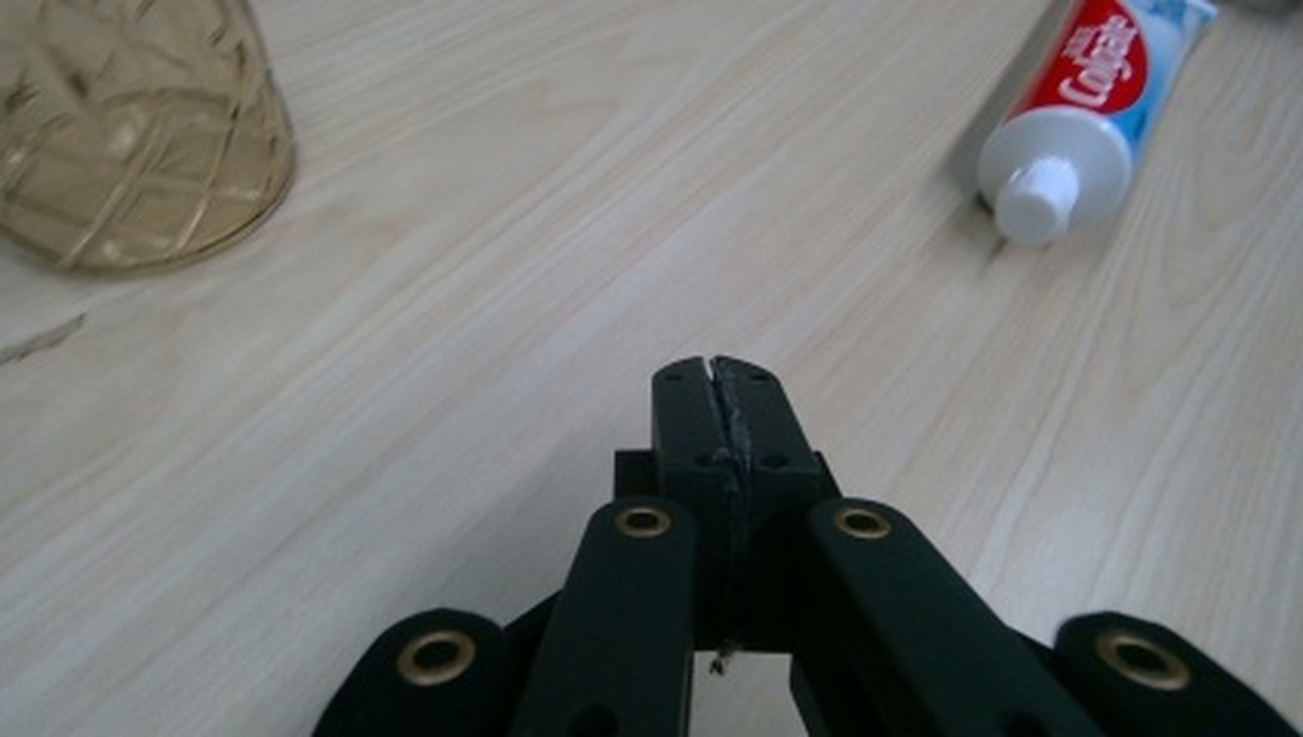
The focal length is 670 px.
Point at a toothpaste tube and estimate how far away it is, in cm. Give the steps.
Position in the image: (1061, 152)
Edges: (1032, 82), (1146, 138)
Size in the image = √((1146 − 1032)² + (138 − 82)²) = 127 px
Real size ≈ 3.4 cm
Depth = focal length × real size ÷ size in the image = 670 × 3.4 ÷ 127 = 17.9 cm
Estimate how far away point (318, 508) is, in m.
0.134
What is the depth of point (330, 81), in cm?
20.1
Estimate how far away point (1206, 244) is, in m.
0.209
